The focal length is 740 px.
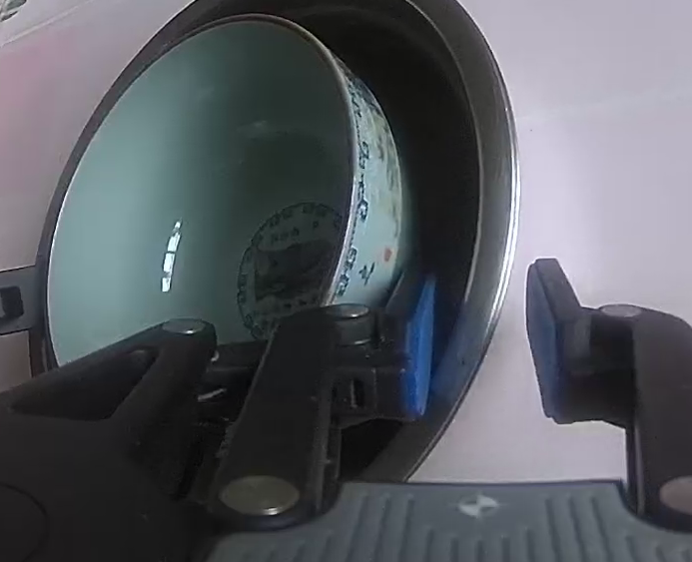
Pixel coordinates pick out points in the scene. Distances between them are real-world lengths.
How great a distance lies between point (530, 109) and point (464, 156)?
0.07m

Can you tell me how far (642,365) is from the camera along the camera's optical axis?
8.2 cm

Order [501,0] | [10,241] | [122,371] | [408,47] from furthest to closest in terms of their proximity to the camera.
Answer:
1. [10,241]
2. [501,0]
3. [408,47]
4. [122,371]

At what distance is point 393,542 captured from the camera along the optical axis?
58 mm

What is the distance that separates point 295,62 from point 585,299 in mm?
91

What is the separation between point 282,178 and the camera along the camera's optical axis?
0.716 feet

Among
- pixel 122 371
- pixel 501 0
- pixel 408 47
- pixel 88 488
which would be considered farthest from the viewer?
pixel 501 0

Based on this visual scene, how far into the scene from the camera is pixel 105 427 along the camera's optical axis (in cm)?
7.3

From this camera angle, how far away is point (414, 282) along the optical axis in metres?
0.13

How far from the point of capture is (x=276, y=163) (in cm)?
21.6

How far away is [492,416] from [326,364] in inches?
4.07

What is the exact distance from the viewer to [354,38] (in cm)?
16.5

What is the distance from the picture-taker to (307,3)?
179mm

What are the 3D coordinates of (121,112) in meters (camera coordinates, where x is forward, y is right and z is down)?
(0.212, -0.068, -0.047)

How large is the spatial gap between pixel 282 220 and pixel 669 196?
0.11m

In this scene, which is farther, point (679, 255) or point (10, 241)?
point (10, 241)

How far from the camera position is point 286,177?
218 millimetres

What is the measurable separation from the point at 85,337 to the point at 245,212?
62 mm

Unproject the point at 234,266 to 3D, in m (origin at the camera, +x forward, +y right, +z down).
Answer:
(0.230, -0.034, -0.004)

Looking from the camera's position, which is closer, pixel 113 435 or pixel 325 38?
pixel 113 435

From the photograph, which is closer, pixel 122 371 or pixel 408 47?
pixel 122 371

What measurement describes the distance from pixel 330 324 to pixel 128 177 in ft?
0.46

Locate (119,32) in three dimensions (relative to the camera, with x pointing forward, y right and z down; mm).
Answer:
(341, -114, -115)
